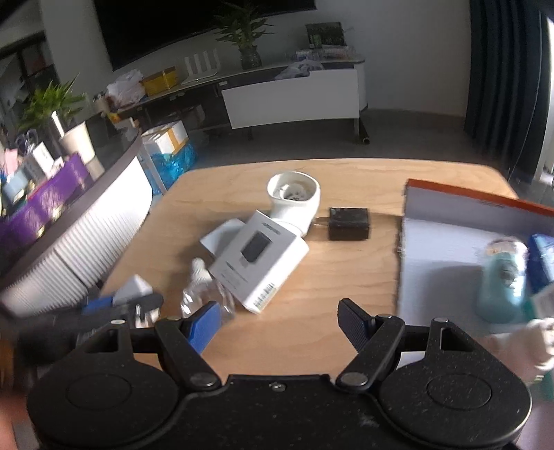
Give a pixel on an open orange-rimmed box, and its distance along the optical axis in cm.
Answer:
(450,242), 23.2 cm

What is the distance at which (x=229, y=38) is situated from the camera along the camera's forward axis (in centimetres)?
98.5

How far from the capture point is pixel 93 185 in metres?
0.413

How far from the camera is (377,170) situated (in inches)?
13.81

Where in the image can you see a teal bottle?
[502,284]

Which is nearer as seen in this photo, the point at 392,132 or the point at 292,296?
the point at 292,296

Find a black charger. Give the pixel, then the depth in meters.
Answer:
(348, 223), 0.257 meters

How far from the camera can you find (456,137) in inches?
45.09

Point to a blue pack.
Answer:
(542, 256)

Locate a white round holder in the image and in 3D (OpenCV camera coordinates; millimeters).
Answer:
(294, 200), at (15, -40, 243)

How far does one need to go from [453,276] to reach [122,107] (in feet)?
5.576

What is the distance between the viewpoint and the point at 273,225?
0.223 m

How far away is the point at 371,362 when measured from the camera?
2.44 inches

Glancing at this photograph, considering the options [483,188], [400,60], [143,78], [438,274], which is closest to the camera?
[438,274]

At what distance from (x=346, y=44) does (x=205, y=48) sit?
2.644 ft

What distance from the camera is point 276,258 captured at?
0.675 feet

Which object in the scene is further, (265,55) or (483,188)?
(265,55)

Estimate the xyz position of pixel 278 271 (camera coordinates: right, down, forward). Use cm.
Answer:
(0.0, 2.3, 21.0)

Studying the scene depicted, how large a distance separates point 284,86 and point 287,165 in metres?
0.771

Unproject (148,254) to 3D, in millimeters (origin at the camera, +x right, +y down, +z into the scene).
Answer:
(-174, 15, 312)

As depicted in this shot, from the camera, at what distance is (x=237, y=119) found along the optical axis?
3.595 feet

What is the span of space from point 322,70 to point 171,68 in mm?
979
